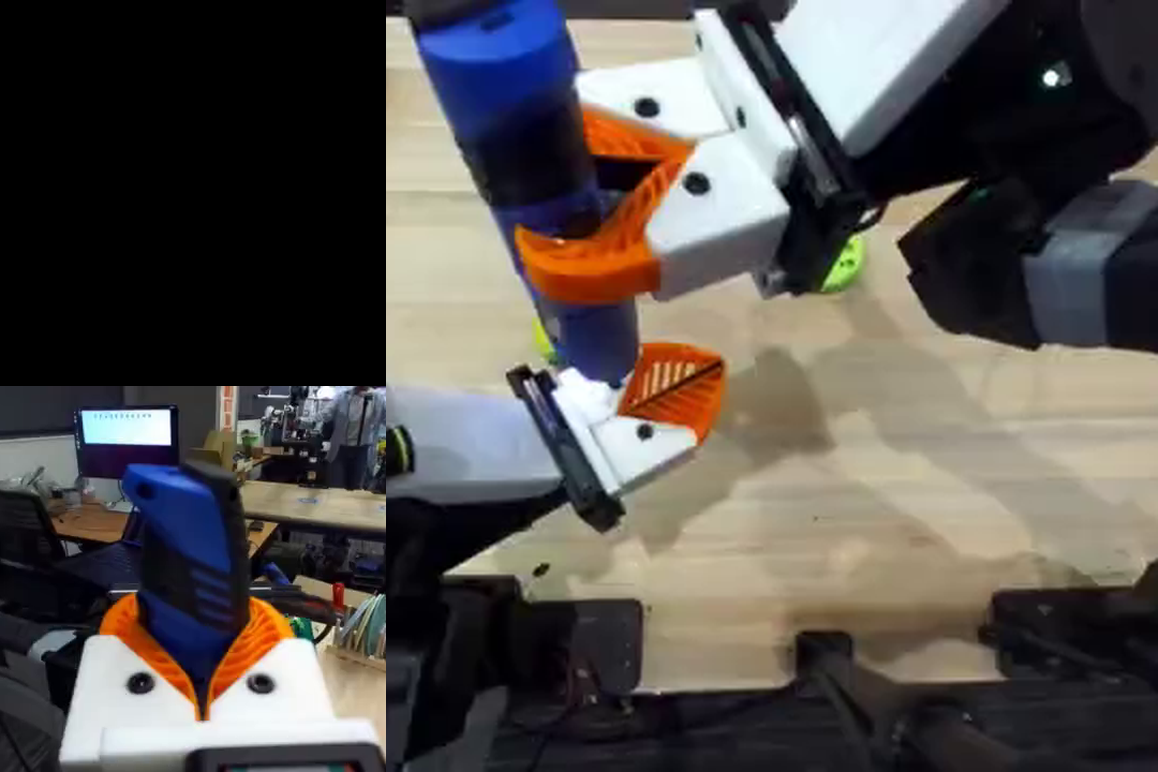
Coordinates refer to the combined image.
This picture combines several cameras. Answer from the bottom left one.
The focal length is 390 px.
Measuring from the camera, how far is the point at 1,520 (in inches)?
66.72

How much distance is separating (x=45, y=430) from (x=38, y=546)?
1.129 meters

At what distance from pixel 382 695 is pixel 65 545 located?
61.65 inches

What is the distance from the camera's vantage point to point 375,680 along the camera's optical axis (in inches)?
27.40

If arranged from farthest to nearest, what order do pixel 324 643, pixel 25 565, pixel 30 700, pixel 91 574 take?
pixel 25 565 → pixel 91 574 → pixel 324 643 → pixel 30 700

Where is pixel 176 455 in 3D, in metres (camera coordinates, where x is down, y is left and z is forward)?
(-0.579, 0.077, 1.821)

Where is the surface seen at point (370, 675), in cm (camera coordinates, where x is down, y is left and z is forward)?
(17.4, -31.8, 70.8)

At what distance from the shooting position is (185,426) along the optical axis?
292.1 centimetres

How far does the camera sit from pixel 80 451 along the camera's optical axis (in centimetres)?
198.8

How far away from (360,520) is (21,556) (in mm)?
1763

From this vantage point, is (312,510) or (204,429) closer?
(312,510)

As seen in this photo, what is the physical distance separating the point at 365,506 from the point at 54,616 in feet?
6.430

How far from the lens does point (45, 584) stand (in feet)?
5.678

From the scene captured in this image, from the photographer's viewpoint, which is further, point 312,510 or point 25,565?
point 312,510

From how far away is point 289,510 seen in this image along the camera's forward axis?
2374 mm

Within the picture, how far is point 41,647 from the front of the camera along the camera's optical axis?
0.403 m

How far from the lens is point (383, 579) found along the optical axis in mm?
2746
